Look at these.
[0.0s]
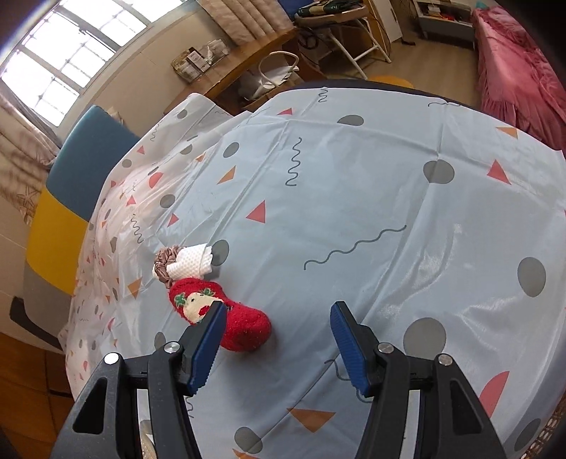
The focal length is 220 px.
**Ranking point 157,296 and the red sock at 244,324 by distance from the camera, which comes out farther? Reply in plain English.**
My answer is point 157,296.

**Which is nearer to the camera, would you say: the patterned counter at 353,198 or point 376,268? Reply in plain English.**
That would be point 376,268.

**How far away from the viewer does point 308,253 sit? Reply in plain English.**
Somewhere near 183 mm.

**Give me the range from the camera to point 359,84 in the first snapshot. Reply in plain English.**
I'd say 234 mm.

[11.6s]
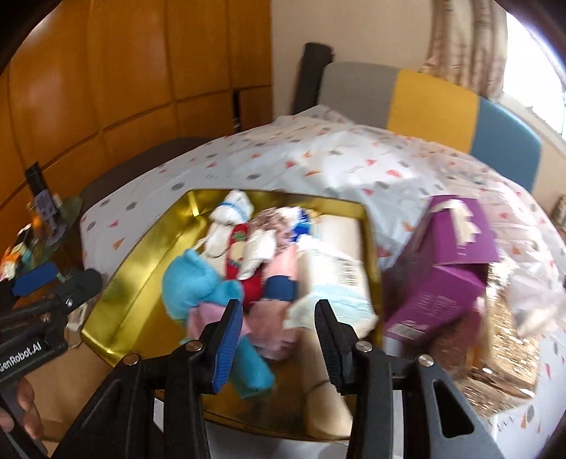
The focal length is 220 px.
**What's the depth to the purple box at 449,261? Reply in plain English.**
Looks like 115 mm.

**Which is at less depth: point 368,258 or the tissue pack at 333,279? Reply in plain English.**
The tissue pack at 333,279 sits closer.

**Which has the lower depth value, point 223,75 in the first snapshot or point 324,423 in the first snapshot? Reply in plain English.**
point 324,423 in the first snapshot

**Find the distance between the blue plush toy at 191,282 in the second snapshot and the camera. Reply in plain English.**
Depth: 182 mm.

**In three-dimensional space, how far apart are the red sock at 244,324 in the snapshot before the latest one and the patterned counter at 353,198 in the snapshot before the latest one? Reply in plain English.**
Approximately 140 mm.

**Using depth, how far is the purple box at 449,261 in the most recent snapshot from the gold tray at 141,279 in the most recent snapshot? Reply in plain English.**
Just about 327 mm.

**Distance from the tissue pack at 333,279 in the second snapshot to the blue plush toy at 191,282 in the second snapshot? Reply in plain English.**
Somewhere around 124 mm.

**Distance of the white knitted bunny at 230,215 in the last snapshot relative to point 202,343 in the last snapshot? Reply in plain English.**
It comes to 207 mm.

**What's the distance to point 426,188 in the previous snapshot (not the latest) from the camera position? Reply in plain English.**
Roughly 144 mm from the viewpoint.

